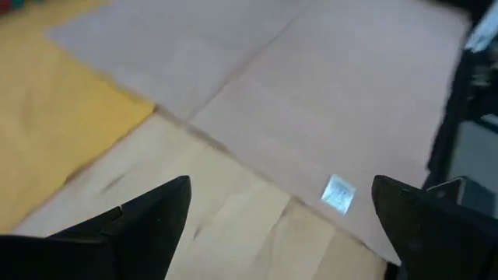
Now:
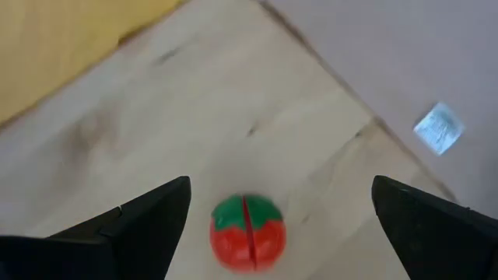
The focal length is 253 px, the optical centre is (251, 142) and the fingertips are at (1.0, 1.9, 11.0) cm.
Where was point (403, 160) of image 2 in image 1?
[321, 225]
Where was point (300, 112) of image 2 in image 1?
[234, 206]
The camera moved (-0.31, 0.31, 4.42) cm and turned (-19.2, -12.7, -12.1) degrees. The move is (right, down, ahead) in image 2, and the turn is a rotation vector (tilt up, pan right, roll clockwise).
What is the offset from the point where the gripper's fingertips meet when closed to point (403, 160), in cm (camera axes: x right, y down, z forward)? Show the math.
Same point in image 1: (321, 225)
Lens distortion: small
Corrected for the turn = (321, 225) rotated by (19.2, 12.7, 12.1) degrees = (369, 160)
Disparity in x = 369 - 403 = -34 px
Pixels from centre = 369 - 251 = 118 px
Depth = (focal length · move right - pixels from centre · move ahead) / disparity = (253 · (-0.31) - 118 · 4.42) / (-34) = (-78.43 - 521.56) / (-34) = -599.99 / (-34) = 17.6 cm
Right of the camera = (x - centre x) · depth / focal length = (403 - 251) · 17.6 / 253 = 10.6 cm
Down from the camera = (y - centre y) · depth / focal length = (160 - 142) · 17.6 / 253 = 1.3 cm
Offset = (right, down, depth) - fingertips = (10.6, 1.3, 17.6) - (1.0, 1.9, 11.0) = (9.6, -0.6, 6.6) cm
Between the fingers? no
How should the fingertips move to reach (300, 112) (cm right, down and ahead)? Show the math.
Same point in image 1: (234, 206)
Lens distortion: small
Corrected for the turn = (234, 206) rotated by (19.2, 12.7, 12.1) degrees = (286, 121)
Disparity in x = 286 - 300 = -14 px
Pixels from centre = 286 - 251 = 35 px
Depth = (focal length · move right - pixels from centre · move ahead) / disparity = (253 · (-0.31) - 35 · 4.42) / (-14) = (-78.43 - 154.7) / (-14) = -233.13 / (-14) = 16.7 cm
Right of the camera = (x - centre x) · depth / focal length = (300 - 251) · 16.7 / 253 = 3.2 cm
Down from the camera = (y - centre y) · depth / focal length = (112 - 142) · 16.7 / 253 = -2.0 cm
Offset = (right, down, depth) - fingertips = (3.2, -2.0, 16.7) - (1.0, 1.9, 11.0) = (2.2, -3.9, 5.7) cm
Between the fingers? no
